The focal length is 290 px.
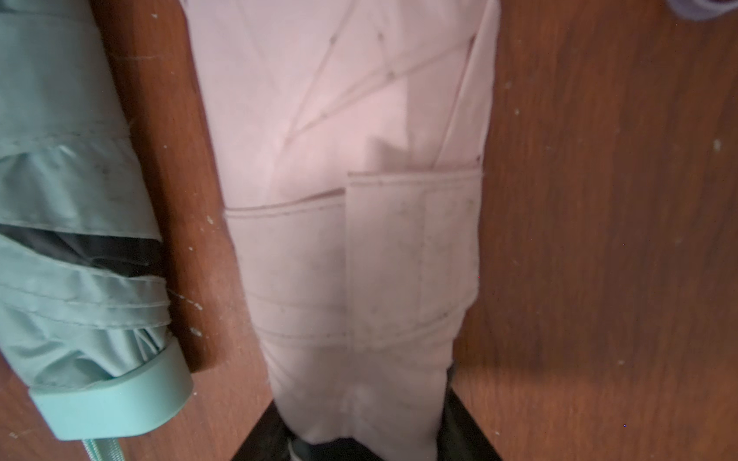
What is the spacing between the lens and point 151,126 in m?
0.100

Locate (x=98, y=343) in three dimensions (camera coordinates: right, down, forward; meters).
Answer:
(-0.089, 0.035, 0.096)

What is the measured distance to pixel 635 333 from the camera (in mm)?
97

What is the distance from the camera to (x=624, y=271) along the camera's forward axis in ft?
0.303

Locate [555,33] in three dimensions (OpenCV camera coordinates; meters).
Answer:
(0.050, -0.049, 0.079)

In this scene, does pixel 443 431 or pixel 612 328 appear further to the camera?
pixel 612 328

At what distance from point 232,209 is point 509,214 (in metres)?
0.079

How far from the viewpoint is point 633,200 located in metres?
0.087

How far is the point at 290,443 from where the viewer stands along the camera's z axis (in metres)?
0.075

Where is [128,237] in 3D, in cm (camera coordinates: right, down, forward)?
(-7.7, 0.2, 9.4)

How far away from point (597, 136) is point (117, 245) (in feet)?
0.484

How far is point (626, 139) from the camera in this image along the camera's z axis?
83 mm

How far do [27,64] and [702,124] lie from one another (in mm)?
182

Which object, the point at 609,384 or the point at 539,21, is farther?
the point at 609,384

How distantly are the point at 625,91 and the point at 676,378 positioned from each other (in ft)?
0.302

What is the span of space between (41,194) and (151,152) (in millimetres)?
30

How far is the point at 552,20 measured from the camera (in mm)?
78

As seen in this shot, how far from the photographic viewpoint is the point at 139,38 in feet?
0.307

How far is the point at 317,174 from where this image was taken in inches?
2.21

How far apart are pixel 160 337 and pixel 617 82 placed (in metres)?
0.164
